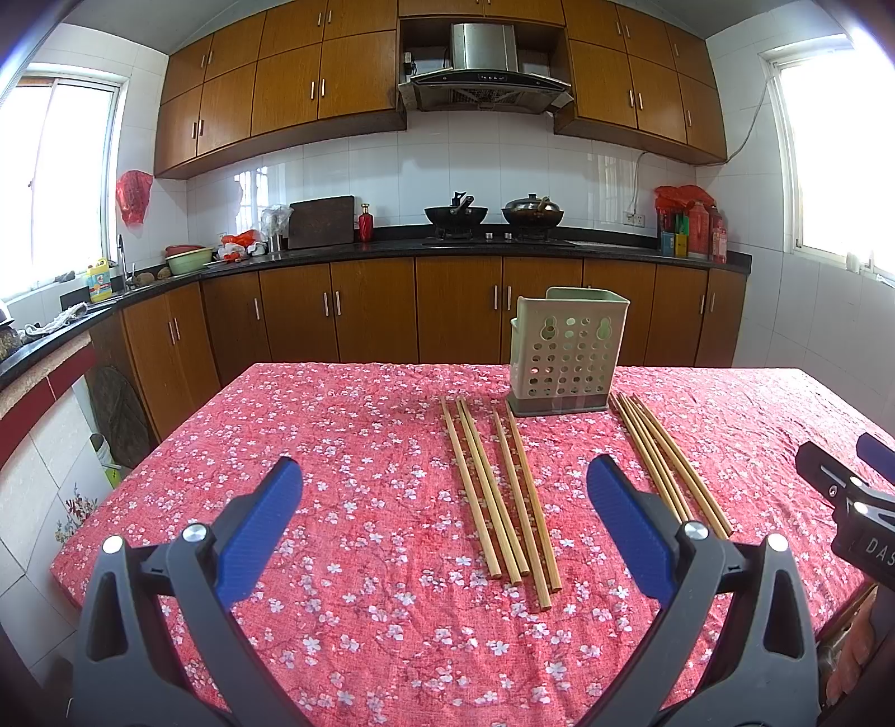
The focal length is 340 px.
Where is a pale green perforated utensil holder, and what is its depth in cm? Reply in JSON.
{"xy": [565, 353], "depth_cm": 37.4}
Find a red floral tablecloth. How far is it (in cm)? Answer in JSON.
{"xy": [336, 448], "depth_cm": 34.5}
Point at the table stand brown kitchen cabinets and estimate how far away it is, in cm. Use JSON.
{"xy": [459, 308], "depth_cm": 150.8}
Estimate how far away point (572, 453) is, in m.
0.330
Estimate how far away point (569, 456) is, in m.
0.326
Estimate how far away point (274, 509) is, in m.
0.087
